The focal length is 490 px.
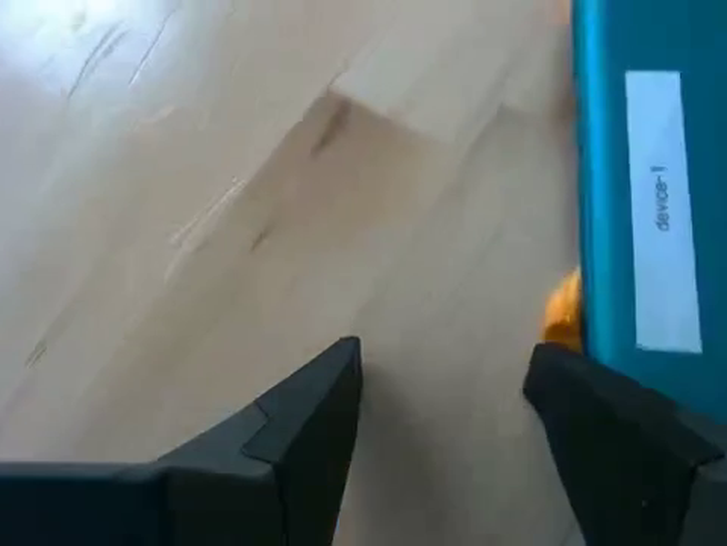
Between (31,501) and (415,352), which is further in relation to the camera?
(415,352)

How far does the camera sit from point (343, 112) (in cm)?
12.3

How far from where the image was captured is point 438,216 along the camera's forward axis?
11.1 centimetres

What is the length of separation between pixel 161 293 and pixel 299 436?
0.208 feet

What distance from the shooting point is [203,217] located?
0.387 feet

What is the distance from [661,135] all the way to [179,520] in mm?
105

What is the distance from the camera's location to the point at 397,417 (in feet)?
0.327

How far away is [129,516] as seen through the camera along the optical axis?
37 millimetres

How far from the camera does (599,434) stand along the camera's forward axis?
7.6 centimetres

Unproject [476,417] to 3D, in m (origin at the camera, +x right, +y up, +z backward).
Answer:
(0.023, -0.029, -0.098)

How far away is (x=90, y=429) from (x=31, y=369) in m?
0.020

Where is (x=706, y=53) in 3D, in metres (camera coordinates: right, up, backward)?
(0.073, 0.047, -0.099)

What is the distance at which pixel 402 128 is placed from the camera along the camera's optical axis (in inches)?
4.70

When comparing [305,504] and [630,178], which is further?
[630,178]

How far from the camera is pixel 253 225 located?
11.6cm

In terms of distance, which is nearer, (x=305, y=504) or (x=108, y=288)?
(x=305, y=504)

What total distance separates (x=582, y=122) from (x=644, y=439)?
0.219 ft

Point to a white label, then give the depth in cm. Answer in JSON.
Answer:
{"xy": [664, 211], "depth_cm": 9.1}
